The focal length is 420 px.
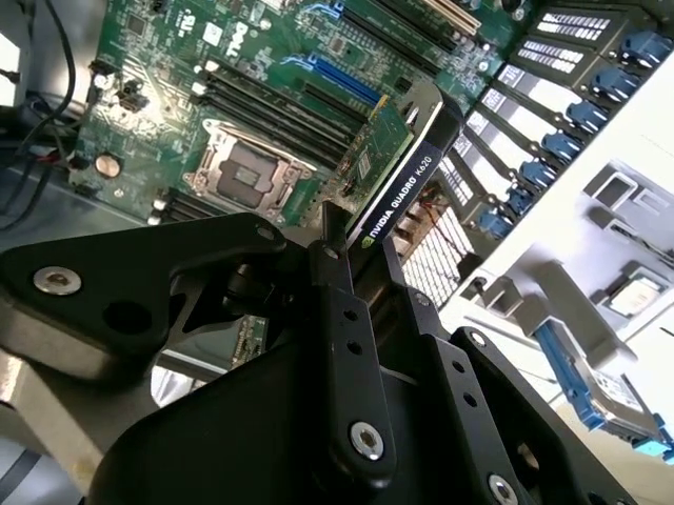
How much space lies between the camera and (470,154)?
32.3cm

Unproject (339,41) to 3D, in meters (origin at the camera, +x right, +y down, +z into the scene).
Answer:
(0.003, -0.164, 0.323)

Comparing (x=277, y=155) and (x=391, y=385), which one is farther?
(x=277, y=155)

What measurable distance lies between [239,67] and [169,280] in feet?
0.985

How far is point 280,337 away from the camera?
103 mm

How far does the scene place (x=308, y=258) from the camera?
0.115 metres

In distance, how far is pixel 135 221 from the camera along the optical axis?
398 millimetres

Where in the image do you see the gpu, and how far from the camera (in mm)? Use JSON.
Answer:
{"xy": [398, 175], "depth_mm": 127}

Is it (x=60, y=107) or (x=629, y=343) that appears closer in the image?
(x=60, y=107)

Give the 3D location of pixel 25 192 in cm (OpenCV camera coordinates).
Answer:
(-26.7, -5.1, 35.5)

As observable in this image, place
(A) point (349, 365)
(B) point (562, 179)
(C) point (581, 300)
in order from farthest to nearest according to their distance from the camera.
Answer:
(C) point (581, 300)
(B) point (562, 179)
(A) point (349, 365)

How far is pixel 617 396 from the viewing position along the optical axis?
0.409m

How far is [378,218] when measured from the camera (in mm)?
133

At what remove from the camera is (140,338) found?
0.065 meters

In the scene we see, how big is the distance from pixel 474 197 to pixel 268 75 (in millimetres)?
190

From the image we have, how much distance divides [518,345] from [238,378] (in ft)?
1.769

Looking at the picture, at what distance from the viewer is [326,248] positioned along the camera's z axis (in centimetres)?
12.0

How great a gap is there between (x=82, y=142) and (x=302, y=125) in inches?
7.69
